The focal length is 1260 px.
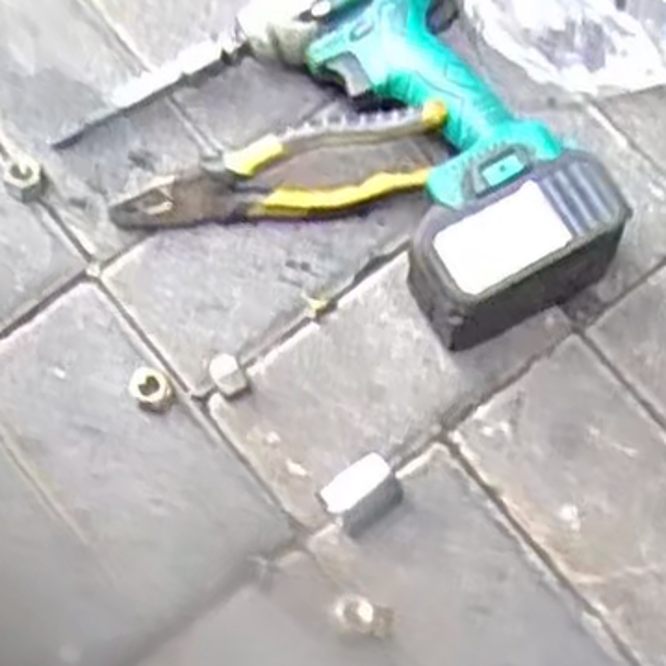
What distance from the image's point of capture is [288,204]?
0.745 meters

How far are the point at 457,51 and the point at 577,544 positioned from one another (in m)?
0.304

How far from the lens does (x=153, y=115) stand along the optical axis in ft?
2.569

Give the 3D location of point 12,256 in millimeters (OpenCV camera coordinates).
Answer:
(-191, -44, 759)

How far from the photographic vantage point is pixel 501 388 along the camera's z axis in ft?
2.389

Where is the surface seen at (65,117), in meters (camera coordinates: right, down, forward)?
(-0.161, -0.128, 0.780)

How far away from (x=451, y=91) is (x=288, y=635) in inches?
12.55

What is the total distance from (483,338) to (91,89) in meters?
0.285

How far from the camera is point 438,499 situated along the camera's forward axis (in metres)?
0.700

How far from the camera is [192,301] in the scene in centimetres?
73.8

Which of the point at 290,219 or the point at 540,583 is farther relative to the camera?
the point at 290,219

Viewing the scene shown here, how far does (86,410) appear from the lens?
714 mm

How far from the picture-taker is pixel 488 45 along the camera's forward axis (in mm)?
781

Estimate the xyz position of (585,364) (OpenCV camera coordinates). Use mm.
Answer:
(147, 19, 732)

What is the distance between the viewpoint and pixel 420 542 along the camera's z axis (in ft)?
2.265

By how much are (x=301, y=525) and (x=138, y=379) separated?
123 millimetres

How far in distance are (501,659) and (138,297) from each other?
29.3cm

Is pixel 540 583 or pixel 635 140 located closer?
pixel 540 583

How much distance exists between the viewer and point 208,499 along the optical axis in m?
0.696

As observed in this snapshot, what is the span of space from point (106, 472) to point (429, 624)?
198mm

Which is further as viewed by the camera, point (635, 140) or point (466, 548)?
point (635, 140)
